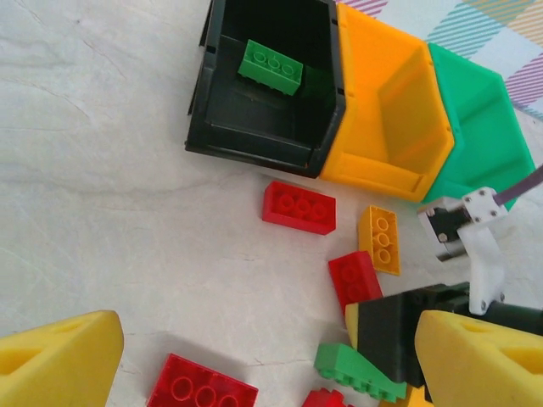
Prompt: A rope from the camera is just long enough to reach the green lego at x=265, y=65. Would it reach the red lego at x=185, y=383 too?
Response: Yes.

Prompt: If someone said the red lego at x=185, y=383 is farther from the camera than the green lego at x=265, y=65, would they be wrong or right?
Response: Wrong.

